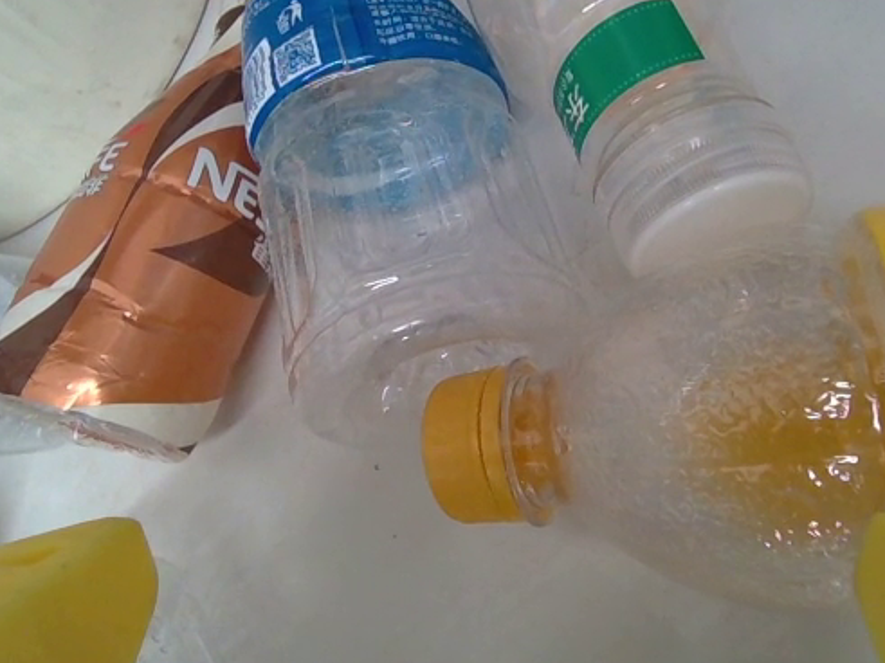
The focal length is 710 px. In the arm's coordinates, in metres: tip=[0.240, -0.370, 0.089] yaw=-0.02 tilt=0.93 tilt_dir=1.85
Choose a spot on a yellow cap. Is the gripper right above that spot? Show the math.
Yellow cap: pixel (464, 460)
Going straight down, the gripper lands at: (624, 572)
Error right in the image ≈ -0.018 m
Error up in the image ≈ 0.019 m
Image right, in the arm's axes = (cos(yaw), sin(yaw)) = (cos(-0.02), sin(-0.02)) = (1.000, -0.020)
Image up, in the arm's axes = (-sin(yaw), cos(yaw)) = (0.020, 1.000)
Move = error right * image right + error up * image up = -0.018 * (1.000, -0.020) + 0.019 * (0.020, 1.000) = (-0.018, 0.019) m
New position = tip + move = (0.240, -0.370) + (-0.018, 0.019) = (0.222, -0.351) m
Length of the move = sqrt((-0.018)^2 + 0.019^2) = 0.026 m
Lined up (within 0.02 m)? 0.026 >= 0.02, so no
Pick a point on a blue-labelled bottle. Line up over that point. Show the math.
Blue-labelled bottle: pixel (420, 263)
Going straight down, the gripper lands at: (624, 572)
Error right in the image ≈ -0.030 m
Error up in the image ≈ 0.061 m
Image right, in the arm's axes = (cos(yaw), sin(yaw)) = (cos(-0.02), sin(-0.02)) = (1.000, -0.020)
Image up, in the arm's axes = (-sin(yaw), cos(yaw)) = (0.020, 1.000)
Move = error right * image right + error up * image up = -0.030 * (1.000, -0.020) + 0.061 * (0.020, 1.000) = (-0.029, 0.062) m
New position = tip + move = (0.240, -0.370) + (-0.029, 0.062) = (0.211, -0.308) m
Length of the move = sqrt((-0.029)^2 + 0.062^2) = 0.068 m
Lined up before the move (within 0.02 m)? 0.068 >= 0.02, so no
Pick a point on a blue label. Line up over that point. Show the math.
Blue label: pixel (348, 2)
Going straight down, the gripper lands at: (624, 572)
Error right in the image ≈ -0.041 m
Error up in the image ≈ 0.124 m
Image right, in the arm's axes = (cos(yaw), sin(yaw)) = (cos(-0.02), sin(-0.02)) = (1.000, -0.020)
Image up, in the arm's axes = (-sin(yaw), cos(yaw)) = (0.020, 1.000)
Move = error right * image right + error up * image up = -0.041 * (1.000, -0.020) + 0.124 * (0.020, 1.000) = (-0.039, 0.125) m
New position = tip + move = (0.240, -0.370) + (-0.039, 0.125) = (0.201, -0.245) m
Length of the move = sqrt((-0.039)^2 + 0.125^2) = 0.131 m
Lined up before the move (within 0.02 m)? 0.131 >= 0.02, so no
